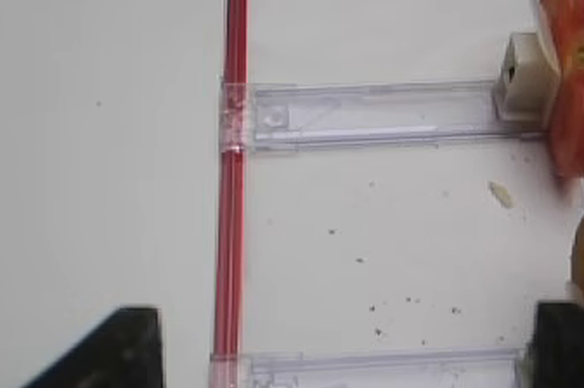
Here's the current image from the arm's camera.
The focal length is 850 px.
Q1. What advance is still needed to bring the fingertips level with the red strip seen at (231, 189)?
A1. 25.4 centimetres forward.

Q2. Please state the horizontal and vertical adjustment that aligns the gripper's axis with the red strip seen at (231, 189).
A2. Aligning the claw with the red strip seen at (231, 189) in the gripper frame takes 5.0 centimetres left and 8.1 centimetres down.

